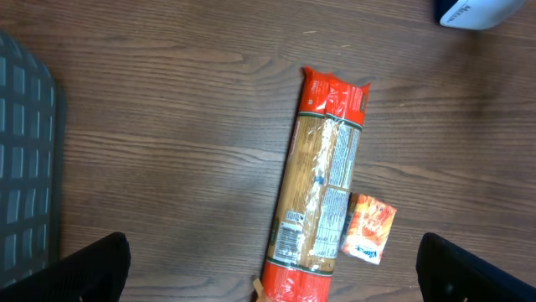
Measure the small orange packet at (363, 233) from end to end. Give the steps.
Actual size ≈ 7.3 cm
Endpoints: (357, 256), (375, 198)
Size in pixels = √((375 - 357)² + (256 - 198)²) = 61 px
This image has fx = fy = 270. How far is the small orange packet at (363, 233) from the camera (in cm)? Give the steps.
Depth = focal length × actual size / size in pixels = 270 × 7.3 / 61 = 32.3 cm
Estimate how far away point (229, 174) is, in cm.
34.4
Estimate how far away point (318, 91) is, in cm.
33.5
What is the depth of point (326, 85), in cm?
33.5
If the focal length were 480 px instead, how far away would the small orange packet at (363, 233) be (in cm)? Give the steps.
Depth = focal length × actual size / size in pixels = 480 × 7.3 / 61 = 57.4 cm
